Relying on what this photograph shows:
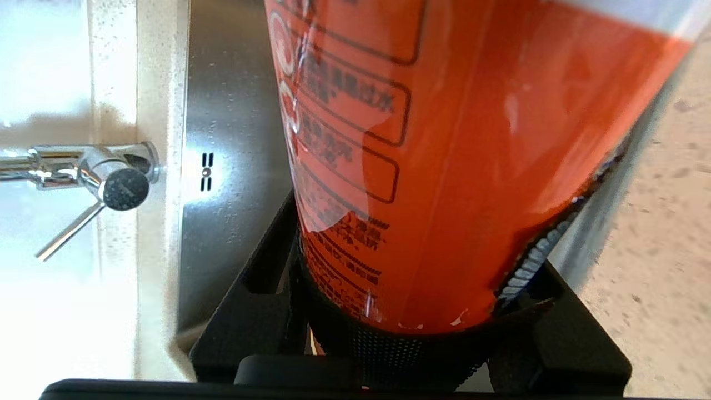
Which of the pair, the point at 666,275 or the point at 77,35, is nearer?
the point at 666,275

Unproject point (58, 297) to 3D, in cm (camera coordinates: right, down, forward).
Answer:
(-39.2, 12.0, 47.0)

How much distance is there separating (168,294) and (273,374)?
480 mm

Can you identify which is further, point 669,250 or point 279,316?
point 669,250

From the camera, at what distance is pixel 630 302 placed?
15.8 cm

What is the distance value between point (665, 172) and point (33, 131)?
523 mm

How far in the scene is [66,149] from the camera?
364 mm

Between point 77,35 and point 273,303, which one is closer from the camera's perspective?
point 273,303

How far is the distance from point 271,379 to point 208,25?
16.56 inches

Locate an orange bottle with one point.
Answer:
[444, 139]

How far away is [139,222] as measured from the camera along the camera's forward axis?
495 millimetres

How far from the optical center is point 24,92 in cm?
36.4

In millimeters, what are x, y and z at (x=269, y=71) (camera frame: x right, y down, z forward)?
(-111, -167, 454)

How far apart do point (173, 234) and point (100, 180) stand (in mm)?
118

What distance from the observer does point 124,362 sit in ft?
1.87

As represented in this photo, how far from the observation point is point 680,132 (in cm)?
14.1

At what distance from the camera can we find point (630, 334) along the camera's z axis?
0.525ft

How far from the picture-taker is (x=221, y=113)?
429 mm
